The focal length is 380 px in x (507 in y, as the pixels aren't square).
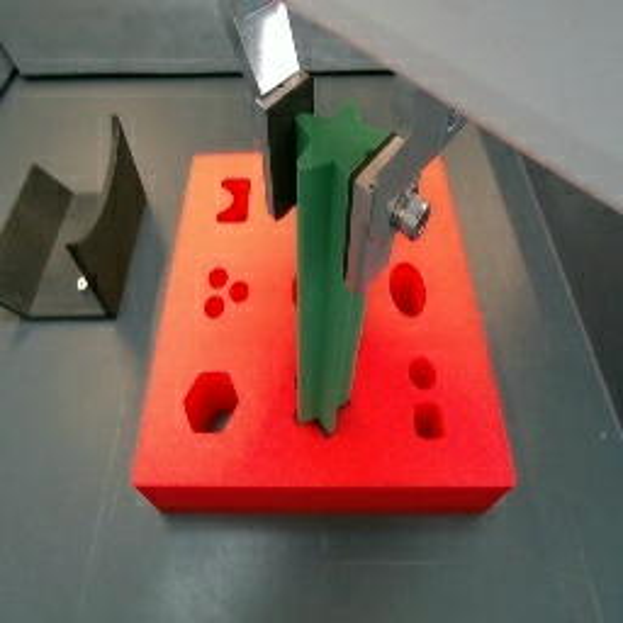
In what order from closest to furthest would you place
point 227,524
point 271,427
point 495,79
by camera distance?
point 495,79 < point 271,427 < point 227,524

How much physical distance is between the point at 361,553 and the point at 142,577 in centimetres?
14.6

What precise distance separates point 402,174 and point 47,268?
1.213 feet

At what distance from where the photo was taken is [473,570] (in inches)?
9.73

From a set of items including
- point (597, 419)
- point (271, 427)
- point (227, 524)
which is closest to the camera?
point (271, 427)

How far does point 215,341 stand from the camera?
0.877ft

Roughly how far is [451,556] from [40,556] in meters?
0.277

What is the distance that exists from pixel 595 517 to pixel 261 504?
22.9cm

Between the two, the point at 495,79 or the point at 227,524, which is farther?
the point at 227,524

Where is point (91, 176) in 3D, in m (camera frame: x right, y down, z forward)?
(-0.239, -0.113, 0.422)

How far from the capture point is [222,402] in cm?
28.4

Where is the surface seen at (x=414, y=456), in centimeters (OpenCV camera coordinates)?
(6.7, 6.6, 23.1)

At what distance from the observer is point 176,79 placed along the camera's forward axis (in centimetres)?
50.0

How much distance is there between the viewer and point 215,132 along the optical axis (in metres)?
0.450

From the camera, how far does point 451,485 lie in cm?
22.3

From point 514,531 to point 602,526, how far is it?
0.060 m

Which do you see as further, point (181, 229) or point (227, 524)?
point (181, 229)

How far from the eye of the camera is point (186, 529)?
0.261 metres

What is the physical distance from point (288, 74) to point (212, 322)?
0.169 meters

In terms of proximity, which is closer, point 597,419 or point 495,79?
point 495,79

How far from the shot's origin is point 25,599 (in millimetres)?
245

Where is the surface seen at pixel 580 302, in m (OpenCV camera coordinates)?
(0.243, -0.005, 0.331)

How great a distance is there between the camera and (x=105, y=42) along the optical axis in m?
0.488
